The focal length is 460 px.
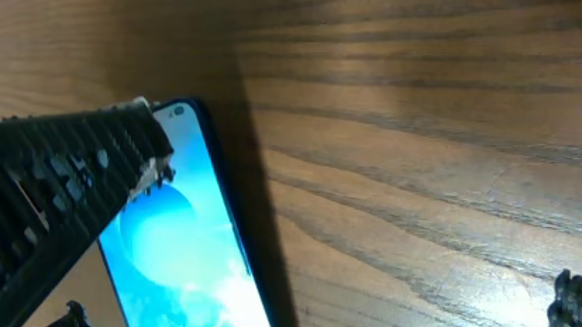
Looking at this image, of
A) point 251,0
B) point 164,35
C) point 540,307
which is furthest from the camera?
point 164,35

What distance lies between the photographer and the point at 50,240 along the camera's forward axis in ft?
0.381

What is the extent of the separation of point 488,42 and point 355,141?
0.168ft

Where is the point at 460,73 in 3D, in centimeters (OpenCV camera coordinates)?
(4.7, -2.5, 12.6)

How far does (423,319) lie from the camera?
5.61 inches

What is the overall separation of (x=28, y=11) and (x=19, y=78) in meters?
0.055

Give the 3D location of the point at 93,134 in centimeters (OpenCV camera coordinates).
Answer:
(-5.1, -0.8, 12.2)

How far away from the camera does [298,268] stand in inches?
6.98

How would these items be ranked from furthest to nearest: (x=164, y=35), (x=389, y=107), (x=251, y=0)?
(x=164, y=35) > (x=251, y=0) > (x=389, y=107)

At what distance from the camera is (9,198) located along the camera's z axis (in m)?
0.113

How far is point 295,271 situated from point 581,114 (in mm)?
113

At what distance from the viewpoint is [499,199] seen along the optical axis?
0.403ft

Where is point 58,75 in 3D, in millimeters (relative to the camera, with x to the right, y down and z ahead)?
(-151, -57, 304)

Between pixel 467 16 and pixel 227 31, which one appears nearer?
pixel 467 16

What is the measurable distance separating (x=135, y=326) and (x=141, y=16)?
0.148 m

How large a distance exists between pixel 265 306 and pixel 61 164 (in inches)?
3.72

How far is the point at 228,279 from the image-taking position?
0.178 meters

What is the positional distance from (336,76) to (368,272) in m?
0.068

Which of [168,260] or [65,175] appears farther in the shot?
[168,260]

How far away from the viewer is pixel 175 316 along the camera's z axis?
0.192m

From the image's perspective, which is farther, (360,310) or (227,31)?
(227,31)

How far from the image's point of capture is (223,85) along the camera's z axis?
0.195 meters

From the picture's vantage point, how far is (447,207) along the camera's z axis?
133mm
